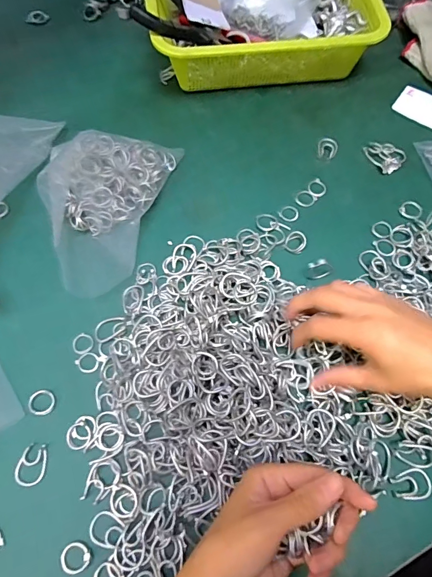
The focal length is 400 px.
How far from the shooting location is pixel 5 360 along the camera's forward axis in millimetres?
352

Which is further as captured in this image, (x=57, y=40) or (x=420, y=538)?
(x=57, y=40)

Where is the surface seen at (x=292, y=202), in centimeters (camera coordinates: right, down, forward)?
(8.2, -9.2, 43.2)

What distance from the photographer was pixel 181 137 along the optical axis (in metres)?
0.467

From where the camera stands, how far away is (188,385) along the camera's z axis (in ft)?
1.058

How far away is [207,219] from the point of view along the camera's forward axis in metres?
0.424

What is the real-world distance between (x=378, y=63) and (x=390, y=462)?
19.05 inches

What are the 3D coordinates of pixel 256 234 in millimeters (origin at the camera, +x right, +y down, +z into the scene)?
(42, -56, 414)

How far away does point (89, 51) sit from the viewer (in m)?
0.531

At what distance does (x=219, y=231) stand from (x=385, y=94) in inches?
11.53

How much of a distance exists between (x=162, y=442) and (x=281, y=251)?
21.1 centimetres

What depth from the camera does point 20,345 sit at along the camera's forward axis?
1.170 ft

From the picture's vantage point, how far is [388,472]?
313 millimetres

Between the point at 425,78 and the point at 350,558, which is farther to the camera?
the point at 425,78

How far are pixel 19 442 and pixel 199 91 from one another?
43.3 centimetres

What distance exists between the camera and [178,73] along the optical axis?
0.487 m

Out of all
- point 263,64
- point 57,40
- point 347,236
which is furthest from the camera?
point 57,40

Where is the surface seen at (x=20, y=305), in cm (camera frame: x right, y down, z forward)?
(-18.1, 1.6, 37.6)

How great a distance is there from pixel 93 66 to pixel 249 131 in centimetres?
21.9

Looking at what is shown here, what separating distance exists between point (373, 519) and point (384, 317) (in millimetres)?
160

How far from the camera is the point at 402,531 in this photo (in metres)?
0.299

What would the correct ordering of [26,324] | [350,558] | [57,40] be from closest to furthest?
[350,558], [26,324], [57,40]

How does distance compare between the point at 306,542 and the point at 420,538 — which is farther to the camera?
the point at 420,538
